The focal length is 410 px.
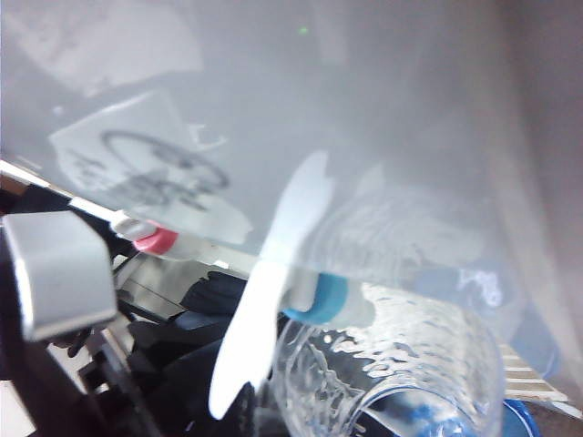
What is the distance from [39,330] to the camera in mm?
93

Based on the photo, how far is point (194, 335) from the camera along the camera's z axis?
0.596 ft

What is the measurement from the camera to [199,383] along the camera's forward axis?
15.6cm

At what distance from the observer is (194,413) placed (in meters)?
0.14

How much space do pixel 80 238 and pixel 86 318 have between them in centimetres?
2.2

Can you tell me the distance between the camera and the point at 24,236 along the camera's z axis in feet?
0.34

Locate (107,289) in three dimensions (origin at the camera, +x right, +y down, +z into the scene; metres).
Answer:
(-0.047, 0.018, 0.103)

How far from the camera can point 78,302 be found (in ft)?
0.32

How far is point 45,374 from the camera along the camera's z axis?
0.364ft

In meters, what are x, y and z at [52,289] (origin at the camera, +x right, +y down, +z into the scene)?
(-0.056, 0.017, 0.096)

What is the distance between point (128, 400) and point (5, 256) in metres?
0.07

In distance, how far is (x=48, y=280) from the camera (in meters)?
0.10

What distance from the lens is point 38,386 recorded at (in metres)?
0.11

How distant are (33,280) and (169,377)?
85 millimetres

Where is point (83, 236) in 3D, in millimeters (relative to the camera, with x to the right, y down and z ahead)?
(-57, 5, 110)
